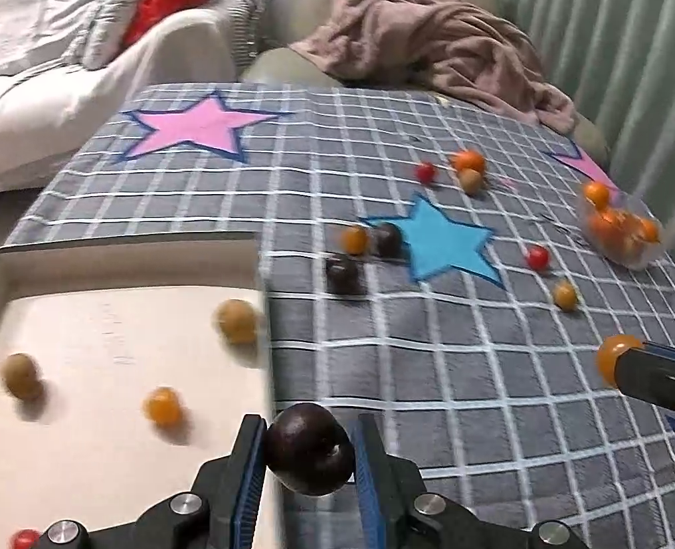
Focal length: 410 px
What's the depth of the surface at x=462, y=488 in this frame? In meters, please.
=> Approximately 0.194 m.
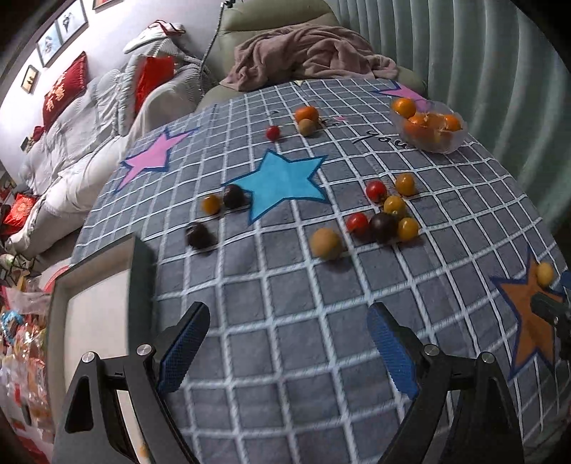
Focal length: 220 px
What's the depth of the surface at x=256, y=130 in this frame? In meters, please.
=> Approximately 0.336 m.
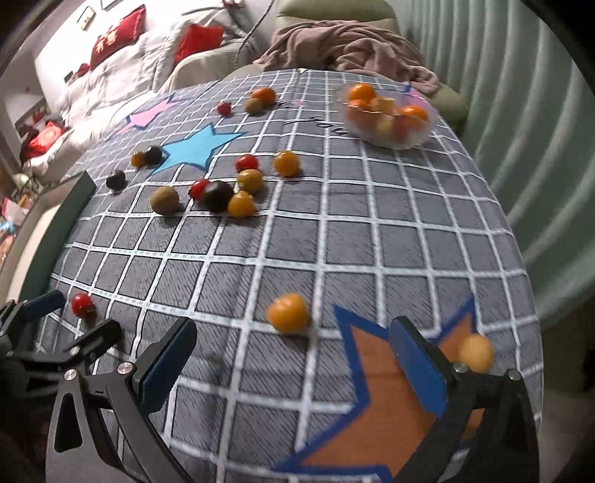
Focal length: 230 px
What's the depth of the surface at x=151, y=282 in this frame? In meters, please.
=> Approximately 0.148 m.
